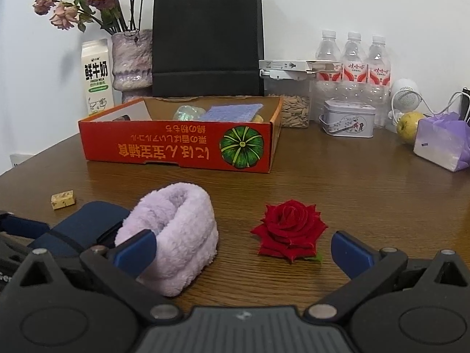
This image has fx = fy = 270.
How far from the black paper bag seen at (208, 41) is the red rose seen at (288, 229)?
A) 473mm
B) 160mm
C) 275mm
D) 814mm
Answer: A
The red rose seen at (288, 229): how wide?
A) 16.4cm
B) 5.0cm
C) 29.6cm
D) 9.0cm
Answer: B
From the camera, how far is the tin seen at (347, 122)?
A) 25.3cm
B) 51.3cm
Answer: B
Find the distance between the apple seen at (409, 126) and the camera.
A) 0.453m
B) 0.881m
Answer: A
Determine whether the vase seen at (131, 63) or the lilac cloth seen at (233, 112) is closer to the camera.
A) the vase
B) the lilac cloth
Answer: B
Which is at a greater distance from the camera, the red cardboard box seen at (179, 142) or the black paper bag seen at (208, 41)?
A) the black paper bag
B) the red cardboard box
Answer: A
